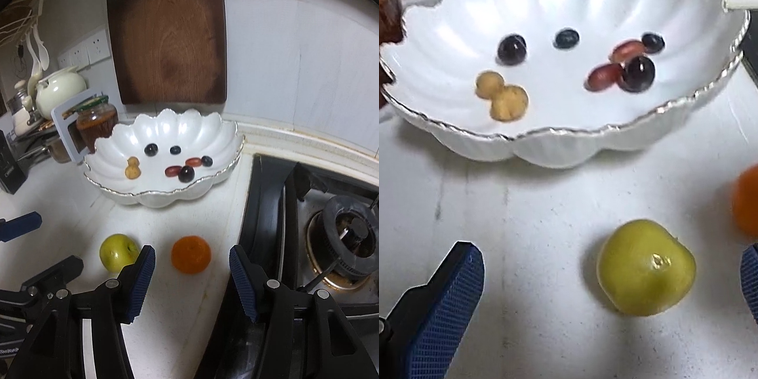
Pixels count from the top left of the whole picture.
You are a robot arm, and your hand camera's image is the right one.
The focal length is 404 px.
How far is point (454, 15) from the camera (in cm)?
34.9
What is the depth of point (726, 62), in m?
0.26
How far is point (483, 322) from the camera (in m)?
0.20
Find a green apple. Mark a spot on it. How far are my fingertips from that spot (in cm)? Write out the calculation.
Where the fingertips would meet: pixel (610, 245), depth: about 13.1 cm
Green apple: pixel (646, 267), depth: about 17.5 cm
Ahead = object depth - fingertip depth = 17.5 - 13.1 = 4.4 cm
Right of the fingertips: about 1.6 cm
Down from the fingertips: about 2.3 cm
Distance = sqrt(ahead^2 + right^2 + down^2) = sqrt(4.4^2 + 1.6^2 + 2.3^2) = 5.2 cm
